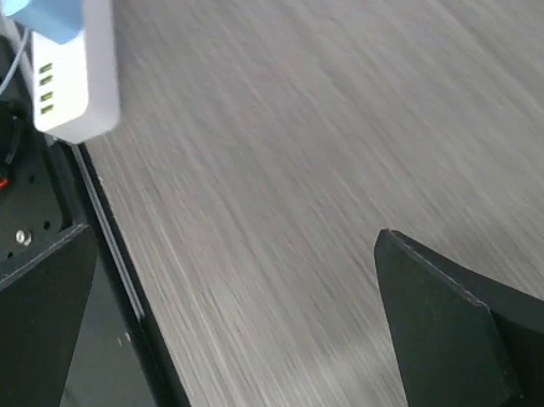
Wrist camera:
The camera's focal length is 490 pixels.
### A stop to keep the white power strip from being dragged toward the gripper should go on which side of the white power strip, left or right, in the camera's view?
right

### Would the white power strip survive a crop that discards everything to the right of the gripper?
yes

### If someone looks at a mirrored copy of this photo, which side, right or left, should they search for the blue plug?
right

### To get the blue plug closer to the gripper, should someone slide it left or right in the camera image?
right

